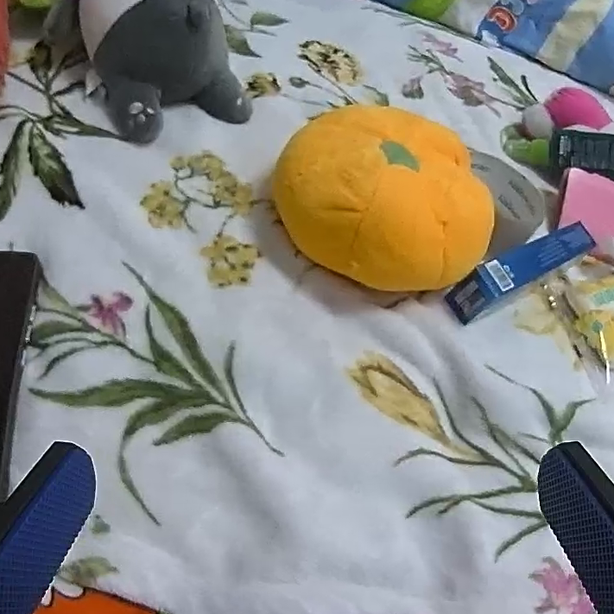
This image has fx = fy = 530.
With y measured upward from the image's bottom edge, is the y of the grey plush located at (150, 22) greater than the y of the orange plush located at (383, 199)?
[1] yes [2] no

[1]

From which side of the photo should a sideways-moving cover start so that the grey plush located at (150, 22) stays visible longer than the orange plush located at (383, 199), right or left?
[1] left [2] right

[2]

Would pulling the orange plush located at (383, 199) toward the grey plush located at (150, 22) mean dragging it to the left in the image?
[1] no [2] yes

[2]

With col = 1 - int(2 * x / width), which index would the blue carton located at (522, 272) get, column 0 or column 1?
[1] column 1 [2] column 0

[2]

